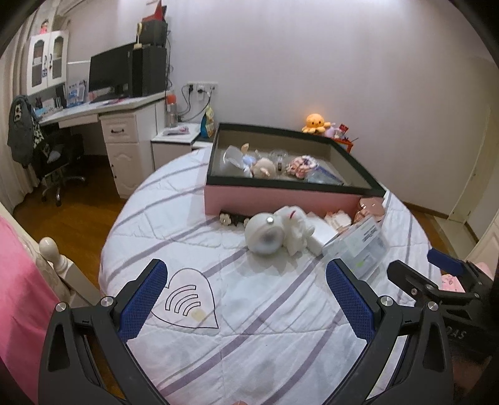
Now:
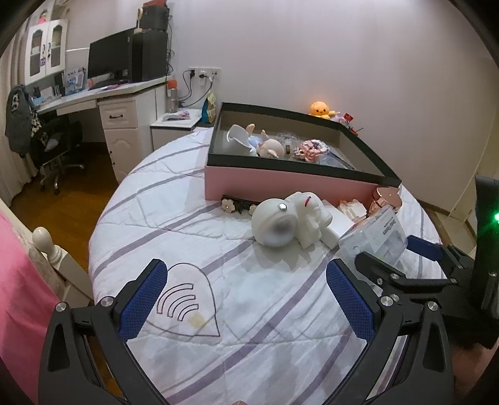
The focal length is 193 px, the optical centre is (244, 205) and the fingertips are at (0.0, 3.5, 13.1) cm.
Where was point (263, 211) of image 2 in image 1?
[254, 224]
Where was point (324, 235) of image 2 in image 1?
[310, 243]
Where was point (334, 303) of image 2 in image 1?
[318, 302]
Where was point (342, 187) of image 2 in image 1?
[328, 200]
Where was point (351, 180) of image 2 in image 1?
[336, 193]
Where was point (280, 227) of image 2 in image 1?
[268, 237]
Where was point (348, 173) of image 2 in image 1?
[333, 187]
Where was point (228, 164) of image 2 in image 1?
[224, 183]
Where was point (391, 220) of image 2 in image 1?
[372, 228]
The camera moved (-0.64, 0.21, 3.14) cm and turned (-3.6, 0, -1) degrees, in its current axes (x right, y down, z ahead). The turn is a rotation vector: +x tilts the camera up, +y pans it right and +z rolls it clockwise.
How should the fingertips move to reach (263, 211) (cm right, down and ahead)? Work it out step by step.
Same point in image 1: (254, 224)
Lens distortion: small
Without the rotation = (254, 224) rotated by (3.6, 0, 1) degrees = (254, 212)
Shift in x = 254 - 263 = -9 px, too small to triangulate
Depth ~ 16.3 cm
Right of the camera = (x - centre x) * depth / focal length = (263 - 244) * 16.3 / 193 = 1.6 cm
Down from the camera = (y - centre y) * depth / focal length = (211 - 205) * 16.3 / 193 = 0.5 cm
From the fingertips = (right, down, depth) - fingertips = (1.6, 0.5, 16.3) - (0.0, 3.5, 13.1) = (1.6, -3.0, 3.2) cm
Between the fingers? no
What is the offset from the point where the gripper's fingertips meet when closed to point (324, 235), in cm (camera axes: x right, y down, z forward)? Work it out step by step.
Same point in image 1: (310, 243)
Lens distortion: too large to triangulate
Depth ~ 19.1 cm
Right of the camera ~ 8.6 cm
Down from the camera ~ 3.2 cm
From the fingertips = (right, down, depth) - fingertips = (8.6, 3.2, 19.1) - (0.0, 3.5, 13.1) = (8.6, -0.3, 6.0) cm
Between the fingers? no
